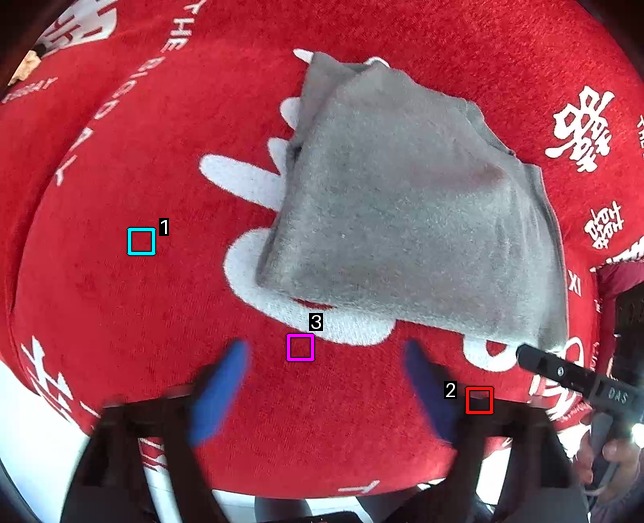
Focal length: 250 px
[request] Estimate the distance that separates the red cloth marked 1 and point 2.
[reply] 21 cm
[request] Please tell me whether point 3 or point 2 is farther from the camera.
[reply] point 3
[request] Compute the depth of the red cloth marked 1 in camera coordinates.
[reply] 14 cm
